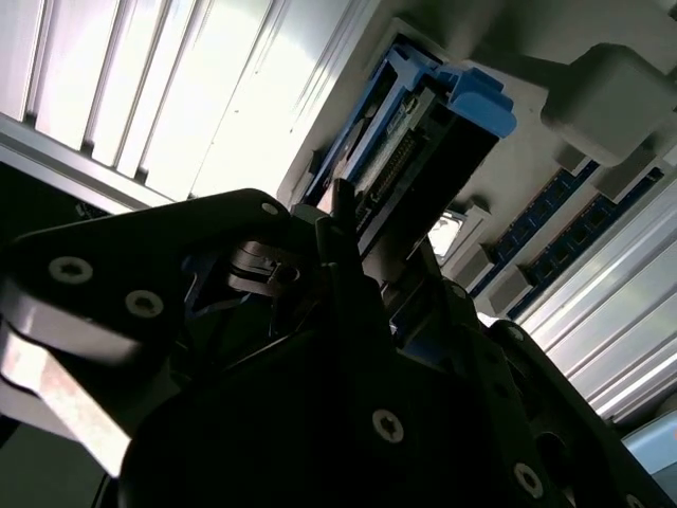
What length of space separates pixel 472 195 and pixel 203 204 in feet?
0.75

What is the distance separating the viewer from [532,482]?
68mm

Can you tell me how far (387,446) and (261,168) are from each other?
0.26 metres

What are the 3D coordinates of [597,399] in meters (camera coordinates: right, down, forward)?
(0.246, 0.139, 0.391)

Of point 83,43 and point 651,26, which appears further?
point 83,43

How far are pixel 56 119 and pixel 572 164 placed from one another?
0.34 metres

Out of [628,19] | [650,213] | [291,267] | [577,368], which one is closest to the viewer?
[291,267]

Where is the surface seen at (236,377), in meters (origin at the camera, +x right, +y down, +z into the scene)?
(-0.017, 0.021, 0.070)

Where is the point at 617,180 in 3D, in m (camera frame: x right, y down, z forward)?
(0.180, -0.046, 0.266)

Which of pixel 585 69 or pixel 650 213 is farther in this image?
pixel 650 213

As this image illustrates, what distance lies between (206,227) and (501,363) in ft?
0.24

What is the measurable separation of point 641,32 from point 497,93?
202mm

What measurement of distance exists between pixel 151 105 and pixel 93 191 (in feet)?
0.27

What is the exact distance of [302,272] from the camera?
0.11 meters

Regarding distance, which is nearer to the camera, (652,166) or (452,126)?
(452,126)

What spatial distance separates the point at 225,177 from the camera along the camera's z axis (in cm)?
30.0

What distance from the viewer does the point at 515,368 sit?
0.373 feet

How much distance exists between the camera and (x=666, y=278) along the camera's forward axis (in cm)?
32.5

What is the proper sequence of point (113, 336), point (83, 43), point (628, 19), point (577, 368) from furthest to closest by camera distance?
point (577, 368), point (83, 43), point (628, 19), point (113, 336)

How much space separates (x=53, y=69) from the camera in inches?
10.53

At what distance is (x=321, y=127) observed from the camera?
0.905ft

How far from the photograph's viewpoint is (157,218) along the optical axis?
0.292 feet

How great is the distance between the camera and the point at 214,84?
0.881ft
